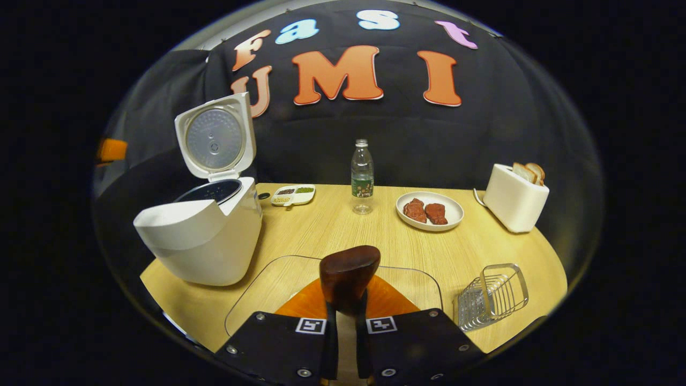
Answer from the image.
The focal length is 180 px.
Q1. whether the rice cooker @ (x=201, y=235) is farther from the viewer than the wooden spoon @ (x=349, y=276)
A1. Yes

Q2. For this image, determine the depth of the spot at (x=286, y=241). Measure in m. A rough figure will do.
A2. 0.38

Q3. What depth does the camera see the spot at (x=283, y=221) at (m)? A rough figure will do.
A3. 0.48

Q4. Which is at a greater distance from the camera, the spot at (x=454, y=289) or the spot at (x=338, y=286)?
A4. spot at (x=454, y=289)

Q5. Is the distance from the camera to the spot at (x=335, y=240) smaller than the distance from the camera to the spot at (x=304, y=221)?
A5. Yes

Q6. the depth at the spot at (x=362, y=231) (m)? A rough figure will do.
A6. 0.41

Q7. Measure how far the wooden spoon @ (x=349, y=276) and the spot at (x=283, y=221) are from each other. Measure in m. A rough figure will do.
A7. 0.44

